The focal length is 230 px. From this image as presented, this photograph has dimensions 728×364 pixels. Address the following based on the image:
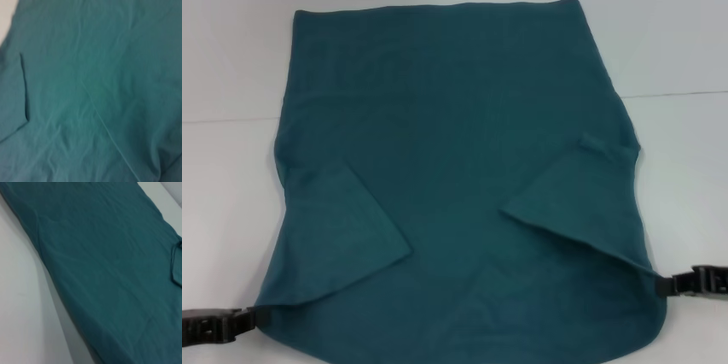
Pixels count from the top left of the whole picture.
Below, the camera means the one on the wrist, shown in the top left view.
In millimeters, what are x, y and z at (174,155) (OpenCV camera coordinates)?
(85, 66, 235)

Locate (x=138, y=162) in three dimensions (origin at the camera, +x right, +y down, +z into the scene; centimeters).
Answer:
(5.1, 7.7, 24.6)

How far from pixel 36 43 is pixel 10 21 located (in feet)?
0.63

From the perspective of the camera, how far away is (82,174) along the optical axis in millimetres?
286

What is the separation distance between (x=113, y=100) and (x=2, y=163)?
0.23 metres

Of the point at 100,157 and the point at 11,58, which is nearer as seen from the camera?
the point at 100,157

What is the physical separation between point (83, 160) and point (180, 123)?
129mm

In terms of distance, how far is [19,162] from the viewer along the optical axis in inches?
14.59

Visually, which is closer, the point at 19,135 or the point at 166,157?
the point at 166,157

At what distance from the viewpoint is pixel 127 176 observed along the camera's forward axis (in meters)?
0.25

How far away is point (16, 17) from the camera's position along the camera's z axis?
2.018 ft

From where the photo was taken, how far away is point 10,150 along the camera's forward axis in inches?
15.80

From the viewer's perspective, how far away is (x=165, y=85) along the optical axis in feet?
0.87

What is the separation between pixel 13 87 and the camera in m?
0.48

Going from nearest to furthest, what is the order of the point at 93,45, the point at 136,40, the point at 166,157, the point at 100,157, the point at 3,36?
1. the point at 166,157
2. the point at 100,157
3. the point at 136,40
4. the point at 93,45
5. the point at 3,36

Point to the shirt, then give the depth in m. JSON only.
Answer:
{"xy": [105, 76], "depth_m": 0.331}

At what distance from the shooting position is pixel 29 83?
45.0 centimetres

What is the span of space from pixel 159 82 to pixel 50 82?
0.674ft
